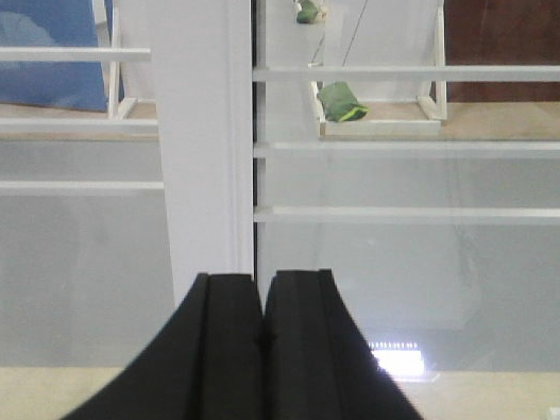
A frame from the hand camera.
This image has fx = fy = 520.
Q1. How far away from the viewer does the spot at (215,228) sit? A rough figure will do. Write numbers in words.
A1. fifty-one centimetres

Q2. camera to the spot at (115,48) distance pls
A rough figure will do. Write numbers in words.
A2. forty-six centimetres

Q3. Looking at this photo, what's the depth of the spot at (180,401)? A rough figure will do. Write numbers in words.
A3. seven centimetres

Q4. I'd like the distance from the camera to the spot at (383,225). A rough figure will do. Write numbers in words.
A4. fifty-three centimetres

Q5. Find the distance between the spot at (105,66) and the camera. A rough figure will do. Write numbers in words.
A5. forty-seven centimetres

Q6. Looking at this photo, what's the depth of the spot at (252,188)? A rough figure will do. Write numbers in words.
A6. forty-eight centimetres

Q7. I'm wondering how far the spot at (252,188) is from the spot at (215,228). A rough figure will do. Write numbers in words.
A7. six centimetres

